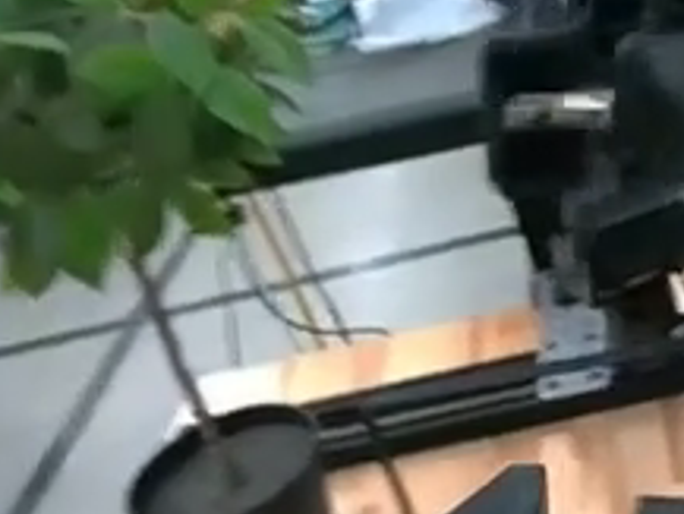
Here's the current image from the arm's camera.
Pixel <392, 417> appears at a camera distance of 0.775 metres.
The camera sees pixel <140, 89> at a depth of 0.464 metres.
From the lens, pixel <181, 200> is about 0.485 metres away.
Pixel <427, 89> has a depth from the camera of 1.039 metres.
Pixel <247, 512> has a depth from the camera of 0.601 metres.
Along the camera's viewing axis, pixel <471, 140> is 1.025 metres out.
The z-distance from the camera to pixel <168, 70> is 0.458 metres.
